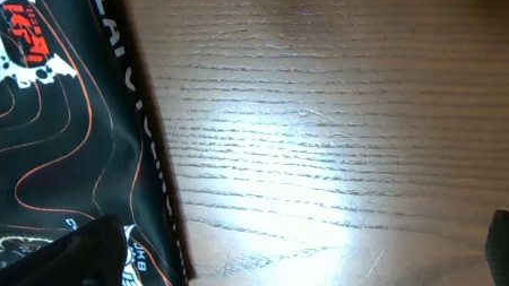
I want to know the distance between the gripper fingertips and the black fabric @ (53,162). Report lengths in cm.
16.6
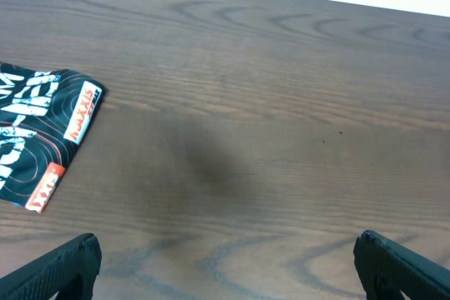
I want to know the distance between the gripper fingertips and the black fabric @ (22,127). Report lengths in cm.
34.6
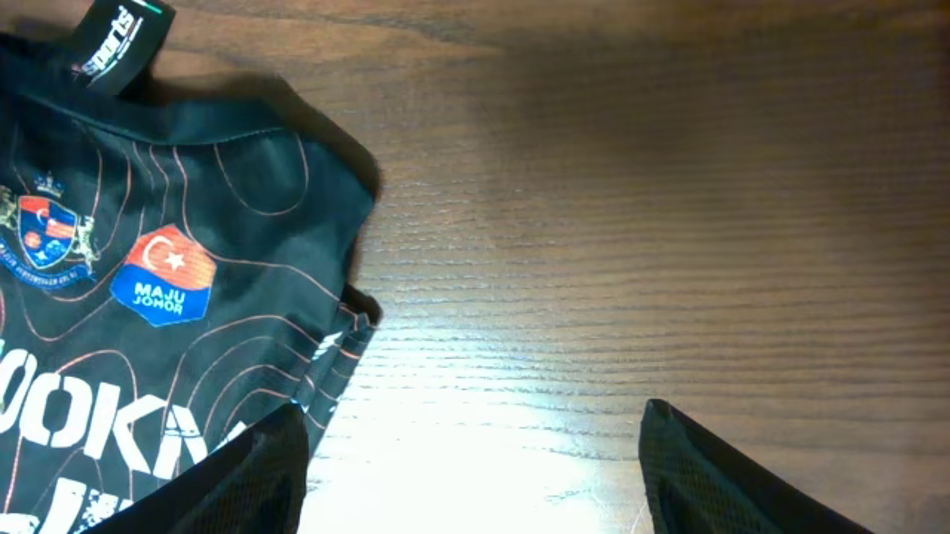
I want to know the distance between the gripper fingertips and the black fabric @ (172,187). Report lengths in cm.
16.9
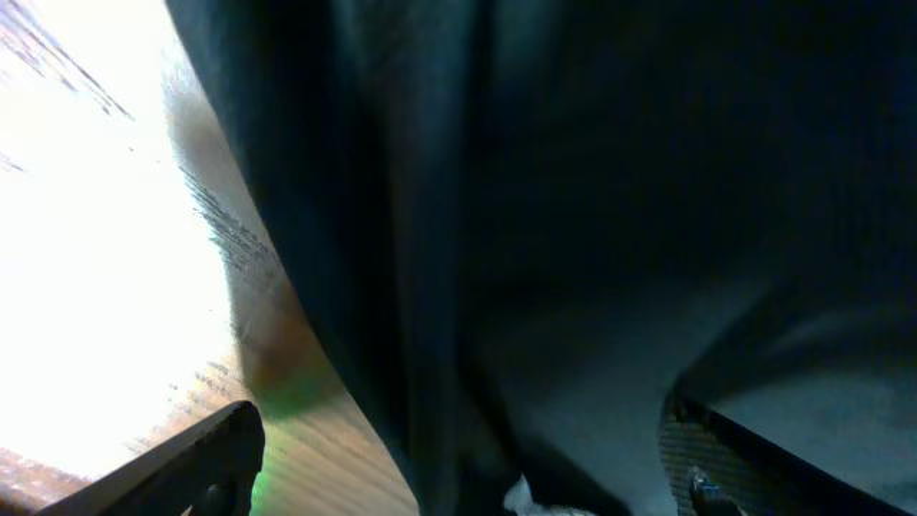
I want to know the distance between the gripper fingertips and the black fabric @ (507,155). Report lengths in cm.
5.7
